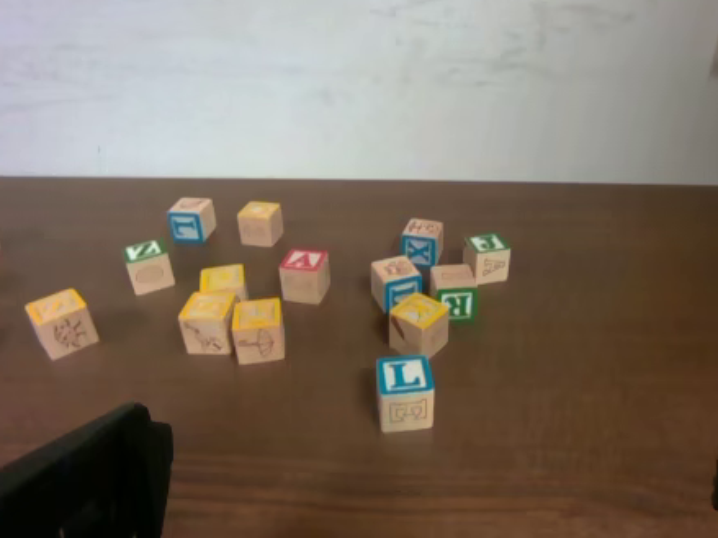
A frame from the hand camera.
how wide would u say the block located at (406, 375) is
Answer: That'd be about 3.1 centimetres.
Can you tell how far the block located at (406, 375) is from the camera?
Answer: The camera is 30.4 centimetres from the block located at (406, 375).
